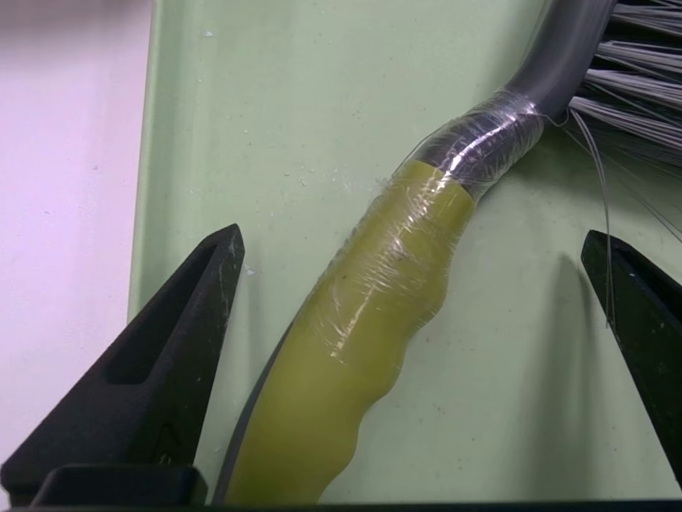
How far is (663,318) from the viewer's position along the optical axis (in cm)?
8.3

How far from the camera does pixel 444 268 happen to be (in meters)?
0.109

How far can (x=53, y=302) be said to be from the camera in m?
0.148

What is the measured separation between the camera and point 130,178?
152 millimetres

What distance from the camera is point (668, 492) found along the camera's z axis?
114 mm

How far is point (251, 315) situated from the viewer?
0.137 meters

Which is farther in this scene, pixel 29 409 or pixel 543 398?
pixel 29 409

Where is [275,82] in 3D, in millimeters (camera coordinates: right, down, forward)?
(-21, -56, 150)

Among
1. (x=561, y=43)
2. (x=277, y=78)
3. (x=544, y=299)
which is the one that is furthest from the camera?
(x=277, y=78)

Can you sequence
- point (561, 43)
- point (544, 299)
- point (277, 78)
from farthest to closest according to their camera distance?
point (277, 78) → point (544, 299) → point (561, 43)

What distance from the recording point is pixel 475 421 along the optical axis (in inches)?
4.87

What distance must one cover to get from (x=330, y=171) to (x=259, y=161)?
23 mm

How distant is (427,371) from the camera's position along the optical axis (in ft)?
0.419

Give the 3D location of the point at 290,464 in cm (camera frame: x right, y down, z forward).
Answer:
(-1.1, 4.6, 10.1)

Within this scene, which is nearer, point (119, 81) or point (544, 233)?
point (544, 233)

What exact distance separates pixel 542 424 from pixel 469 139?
80mm

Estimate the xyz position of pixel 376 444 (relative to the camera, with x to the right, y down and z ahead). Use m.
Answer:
(0.010, 0.052, 0.126)

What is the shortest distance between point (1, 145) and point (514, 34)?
0.567 feet

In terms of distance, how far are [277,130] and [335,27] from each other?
0.132 feet

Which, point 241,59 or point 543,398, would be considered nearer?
point 543,398

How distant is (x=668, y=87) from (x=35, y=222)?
0.611ft

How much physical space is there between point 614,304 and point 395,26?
109mm

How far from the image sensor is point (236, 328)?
137mm
